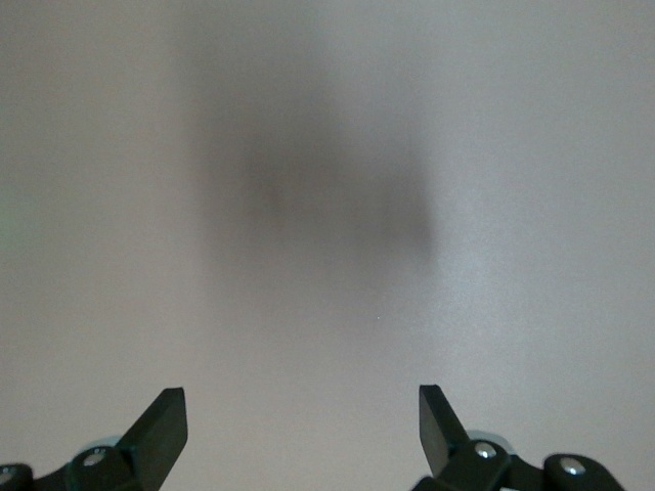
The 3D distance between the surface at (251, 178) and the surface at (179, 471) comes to 0.324 m.
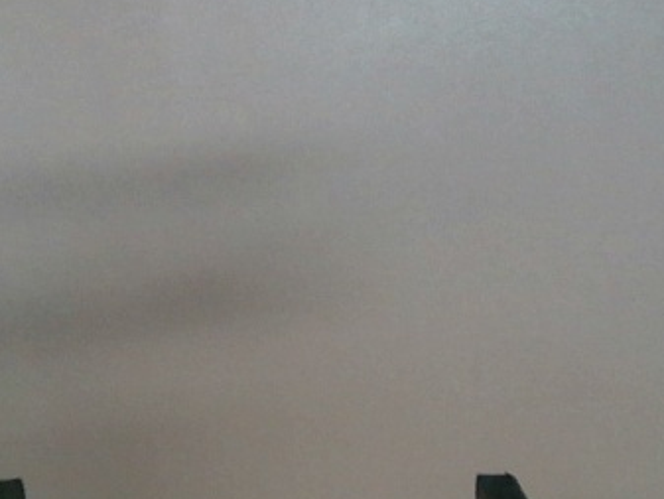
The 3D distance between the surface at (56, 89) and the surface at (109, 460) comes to 0.304 m.
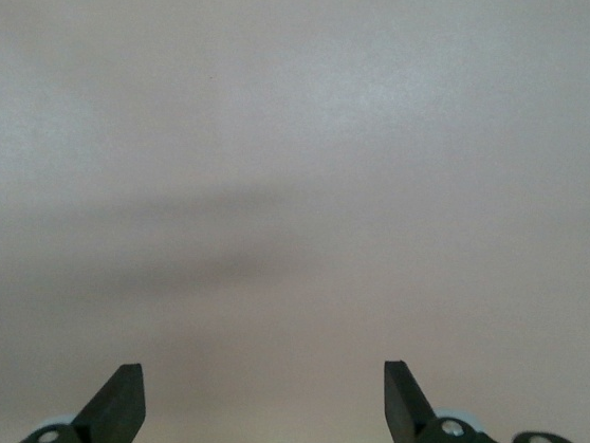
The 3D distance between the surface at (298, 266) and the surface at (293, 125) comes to 0.206 m.
